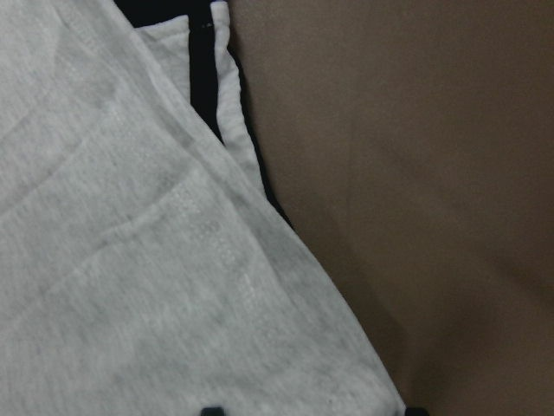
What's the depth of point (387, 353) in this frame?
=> about 5.9 inches
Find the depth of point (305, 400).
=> about 5.4 inches
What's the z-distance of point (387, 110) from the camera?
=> about 6.2 inches
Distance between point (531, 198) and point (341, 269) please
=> about 3.0 inches
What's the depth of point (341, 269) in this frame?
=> about 6.1 inches
